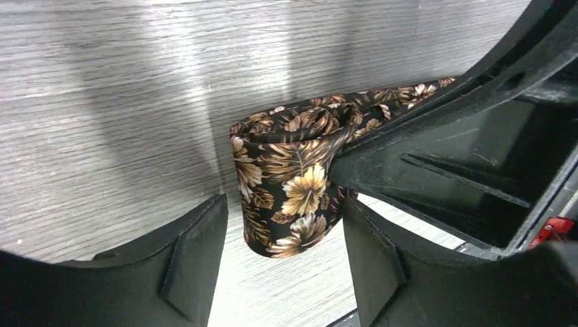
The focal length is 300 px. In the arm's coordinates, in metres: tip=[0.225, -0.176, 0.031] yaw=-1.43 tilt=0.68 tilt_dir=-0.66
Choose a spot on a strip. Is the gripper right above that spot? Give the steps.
Strip: at (287, 139)
Spot straight below the gripper: (284, 200)
Gap right in the picture ≈ -0.007 m
Gap up in the picture ≈ 0.037 m
Picture right, in the arm's axes = (cos(yaw), sin(yaw)) = (cos(-1.43), sin(-1.43)) = (0.140, -0.990)
Picture up, in the arm's axes = (-sin(yaw), cos(yaw)) = (0.990, 0.140)
Move = gap right * picture right + gap up * picture up = -0.007 * (0.140, -0.990) + 0.037 * (0.990, 0.140) = (0.036, 0.012) m
New position = tip + move = (0.225, -0.176) + (0.036, 0.012) = (0.261, -0.164) m
Distance to move = sqrt(0.036^2 + 0.012^2) = 0.038 m
Lined up (within 0.02 m)? 0.038 >= 0.02, so no
